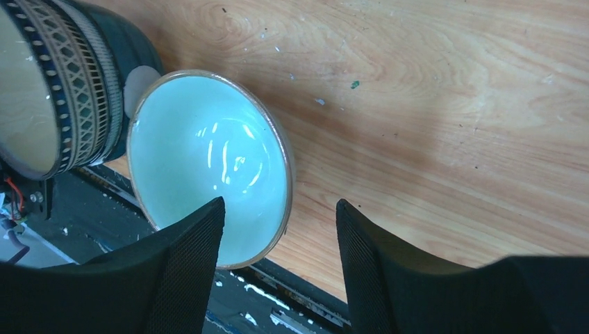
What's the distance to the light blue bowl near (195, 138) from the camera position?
204 millimetres.
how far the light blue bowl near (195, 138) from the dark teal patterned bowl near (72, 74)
75 millimetres.
